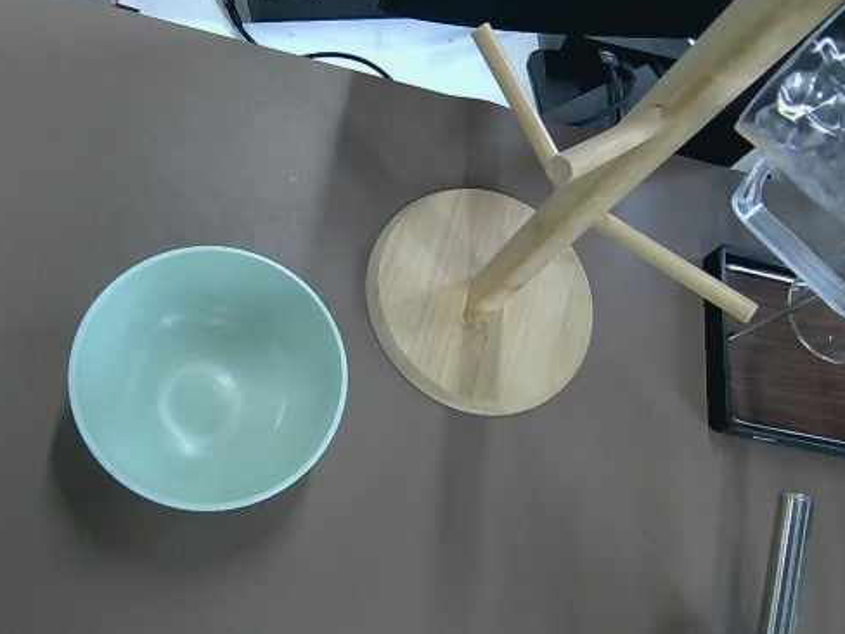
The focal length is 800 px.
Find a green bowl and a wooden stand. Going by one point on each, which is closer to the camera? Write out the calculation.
Green bowl: pixel (208, 373), depth ≈ 43.6 cm
Wooden stand: pixel (477, 281), depth ≈ 48.2 cm
Compare the depths: 43.6 < 48.2
Closer: green bowl
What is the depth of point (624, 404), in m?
0.51
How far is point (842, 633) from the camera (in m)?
0.49
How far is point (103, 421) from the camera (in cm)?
38.8
